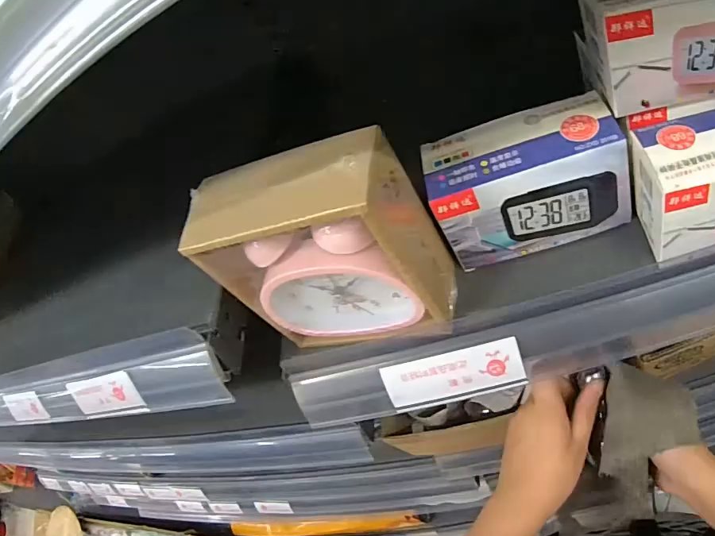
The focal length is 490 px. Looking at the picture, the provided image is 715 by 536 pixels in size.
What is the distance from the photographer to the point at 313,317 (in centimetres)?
33.6

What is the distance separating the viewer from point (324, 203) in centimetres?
23.1

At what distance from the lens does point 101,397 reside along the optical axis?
1.209ft

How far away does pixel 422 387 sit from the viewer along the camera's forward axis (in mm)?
331

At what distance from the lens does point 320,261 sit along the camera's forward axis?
0.928 ft

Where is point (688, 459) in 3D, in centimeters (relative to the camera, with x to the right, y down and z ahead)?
(25.0, 15.2, 29.1)

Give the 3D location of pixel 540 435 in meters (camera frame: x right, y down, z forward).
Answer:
(0.138, 0.131, 0.343)

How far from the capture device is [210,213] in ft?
0.876

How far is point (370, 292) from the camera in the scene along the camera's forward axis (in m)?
0.317

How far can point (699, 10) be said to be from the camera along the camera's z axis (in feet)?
0.586

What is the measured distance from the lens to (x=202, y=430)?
56.7 cm

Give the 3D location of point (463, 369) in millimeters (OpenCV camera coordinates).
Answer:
(70, 68, 317)
